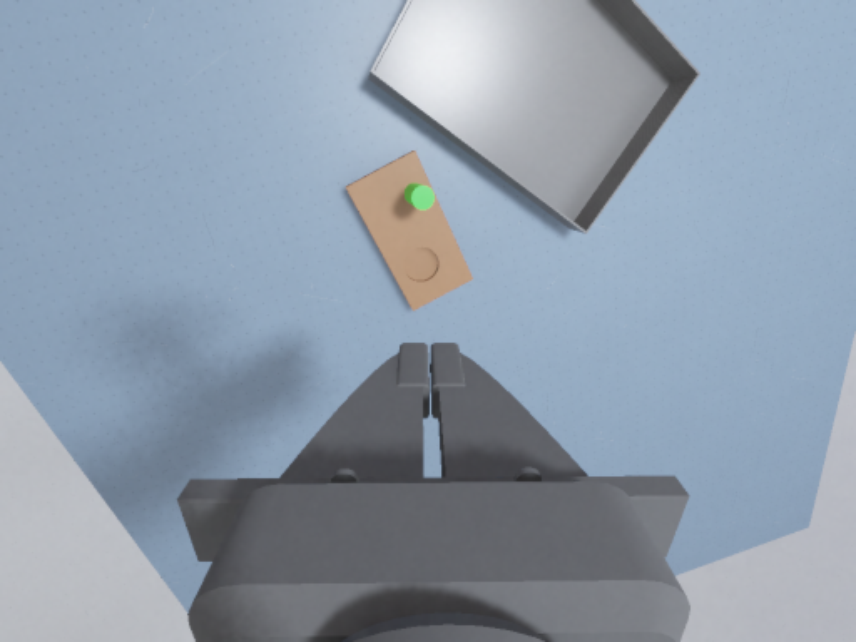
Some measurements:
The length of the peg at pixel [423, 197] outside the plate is 3.9 cm.
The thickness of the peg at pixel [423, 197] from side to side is 1.7 cm.
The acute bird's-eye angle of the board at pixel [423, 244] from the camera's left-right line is 64°.
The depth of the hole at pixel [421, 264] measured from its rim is 0.5 cm.
